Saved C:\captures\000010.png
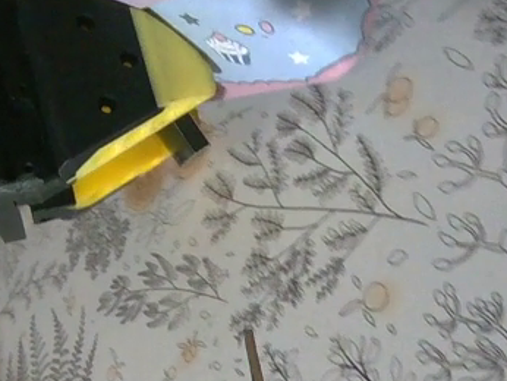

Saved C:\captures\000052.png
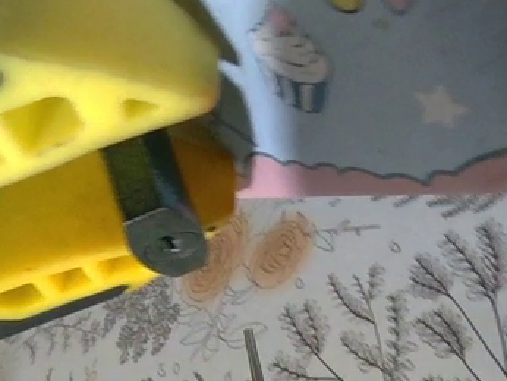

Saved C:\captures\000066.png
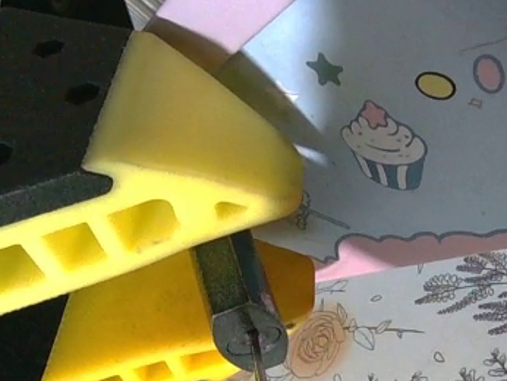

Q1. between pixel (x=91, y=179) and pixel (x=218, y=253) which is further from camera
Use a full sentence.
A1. Between pixel (x=218, y=253) and pixel (x=91, y=179), the one that lies farther from the camera is pixel (x=218, y=253).

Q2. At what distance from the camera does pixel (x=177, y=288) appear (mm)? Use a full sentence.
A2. In this image, the depth of pixel (x=177, y=288) is roughly 122mm.

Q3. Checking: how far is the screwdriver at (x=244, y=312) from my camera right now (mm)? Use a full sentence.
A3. The depth at the screwdriver at (x=244, y=312) is 101mm.

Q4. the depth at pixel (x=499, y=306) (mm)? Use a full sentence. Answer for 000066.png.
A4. The distance from the camera to pixel (x=499, y=306) is 153mm.

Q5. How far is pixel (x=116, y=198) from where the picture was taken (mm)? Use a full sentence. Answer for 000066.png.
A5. Pixel (x=116, y=198) lies at roughly 87mm from the camera.

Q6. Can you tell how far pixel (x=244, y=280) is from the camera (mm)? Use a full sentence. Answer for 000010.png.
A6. The distance from the camera to pixel (x=244, y=280) is 223mm.

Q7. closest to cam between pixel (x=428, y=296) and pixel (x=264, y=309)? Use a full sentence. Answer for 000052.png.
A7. Out of pixel (x=428, y=296) and pixel (x=264, y=309), closest to the camera is pixel (x=428, y=296).

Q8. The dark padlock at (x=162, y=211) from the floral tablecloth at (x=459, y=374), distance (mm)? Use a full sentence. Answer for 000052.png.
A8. Going straight from the dark padlock at (x=162, y=211) to the floral tablecloth at (x=459, y=374) covers 79mm.

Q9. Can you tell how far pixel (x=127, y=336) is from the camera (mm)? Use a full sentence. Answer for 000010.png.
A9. Pixel (x=127, y=336) is at a depth of 278mm.

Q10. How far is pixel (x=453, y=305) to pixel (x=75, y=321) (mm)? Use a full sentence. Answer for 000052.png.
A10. The 3D distance between pixel (x=453, y=305) and pixel (x=75, y=321) comes to 237mm.

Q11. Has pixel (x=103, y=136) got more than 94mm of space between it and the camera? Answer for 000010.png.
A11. Yes.

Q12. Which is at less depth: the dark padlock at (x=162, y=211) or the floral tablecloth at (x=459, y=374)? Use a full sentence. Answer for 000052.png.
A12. Comparing the dark padlock at (x=162, y=211) and the floral tablecloth at (x=459, y=374), the smaller distance from the camera belongs to the dark padlock.

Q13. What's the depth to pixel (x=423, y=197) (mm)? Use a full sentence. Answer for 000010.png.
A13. The camera sees pixel (x=423, y=197) at a depth of 171mm.

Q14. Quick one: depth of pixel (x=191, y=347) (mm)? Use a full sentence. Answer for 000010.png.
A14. Pixel (x=191, y=347) has a depth from the camera of 235mm.

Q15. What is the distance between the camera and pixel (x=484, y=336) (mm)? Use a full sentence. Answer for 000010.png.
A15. The depth at pixel (x=484, y=336) is 143mm.

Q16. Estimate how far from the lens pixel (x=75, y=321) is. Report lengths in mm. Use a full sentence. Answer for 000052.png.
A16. From the lens, pixel (x=75, y=321) is about 316mm away.

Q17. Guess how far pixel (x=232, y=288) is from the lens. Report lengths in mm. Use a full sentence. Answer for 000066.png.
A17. The depth at pixel (x=232, y=288) is 102mm.

